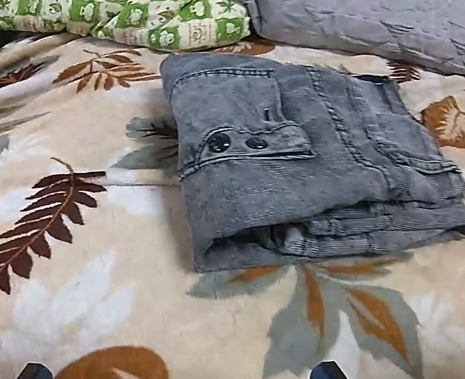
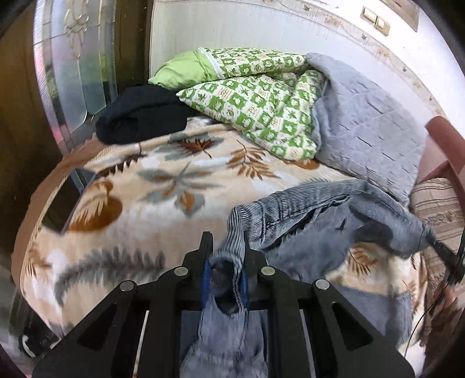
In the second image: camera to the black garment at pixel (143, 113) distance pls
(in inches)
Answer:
The z-distance from the camera to the black garment at pixel (143, 113) is 15.6 in.
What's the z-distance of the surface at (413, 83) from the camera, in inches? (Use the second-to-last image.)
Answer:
From the lens, the surface at (413, 83) is about 19.3 in away.
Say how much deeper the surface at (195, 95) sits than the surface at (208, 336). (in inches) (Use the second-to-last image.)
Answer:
Depth-wise, the surface at (195, 95) exceeds the surface at (208, 336) by 3.2 in.
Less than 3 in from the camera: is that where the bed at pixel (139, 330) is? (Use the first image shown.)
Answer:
nope
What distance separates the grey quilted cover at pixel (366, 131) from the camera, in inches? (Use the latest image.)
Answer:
From the lens, the grey quilted cover at pixel (366, 131) is about 16.0 in away.
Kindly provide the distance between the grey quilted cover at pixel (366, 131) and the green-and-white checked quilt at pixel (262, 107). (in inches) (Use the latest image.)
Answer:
A straight line from the grey quilted cover at pixel (366, 131) to the green-and-white checked quilt at pixel (262, 107) would be 13.9 in long.
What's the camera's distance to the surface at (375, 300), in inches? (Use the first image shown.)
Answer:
Along the camera's viewing axis, the surface at (375, 300) is 8.9 in out.
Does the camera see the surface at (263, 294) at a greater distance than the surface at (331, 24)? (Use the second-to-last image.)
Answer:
nope
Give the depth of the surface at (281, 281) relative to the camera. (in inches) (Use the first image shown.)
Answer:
The camera's distance to the surface at (281, 281) comes out to 9.2 in.
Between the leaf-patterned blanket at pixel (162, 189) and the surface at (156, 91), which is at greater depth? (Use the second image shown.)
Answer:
Out of the leaf-patterned blanket at pixel (162, 189) and the surface at (156, 91), the one further from the camera is the surface at (156, 91).
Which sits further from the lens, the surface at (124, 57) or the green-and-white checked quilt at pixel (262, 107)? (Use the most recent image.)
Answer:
For the green-and-white checked quilt at pixel (262, 107) versus the surface at (124, 57), the deeper object is the surface at (124, 57).
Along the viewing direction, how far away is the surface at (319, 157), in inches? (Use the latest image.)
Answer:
The distance from the camera to the surface at (319, 157) is 19.7 in.
